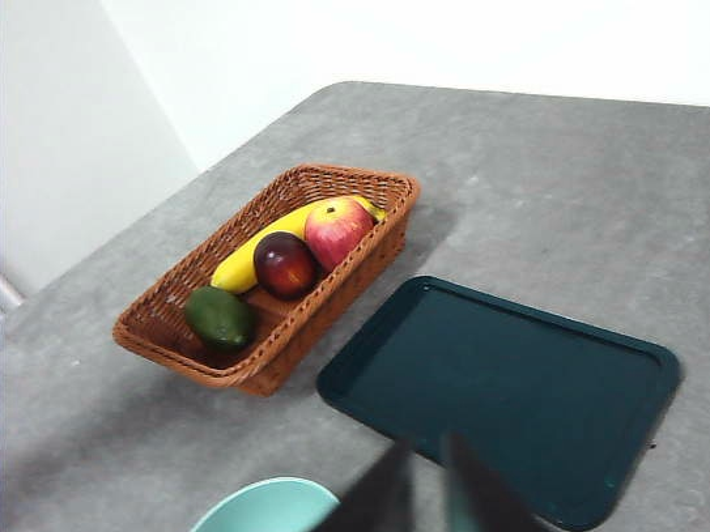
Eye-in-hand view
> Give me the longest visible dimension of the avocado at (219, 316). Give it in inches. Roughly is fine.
3 in.
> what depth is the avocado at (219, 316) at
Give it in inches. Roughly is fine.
22 in.
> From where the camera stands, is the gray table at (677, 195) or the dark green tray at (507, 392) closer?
The dark green tray.
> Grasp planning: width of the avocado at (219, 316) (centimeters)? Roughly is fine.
5 cm.
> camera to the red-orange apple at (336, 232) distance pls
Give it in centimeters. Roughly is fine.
57 cm.
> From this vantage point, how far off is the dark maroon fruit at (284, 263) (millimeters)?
572 mm.
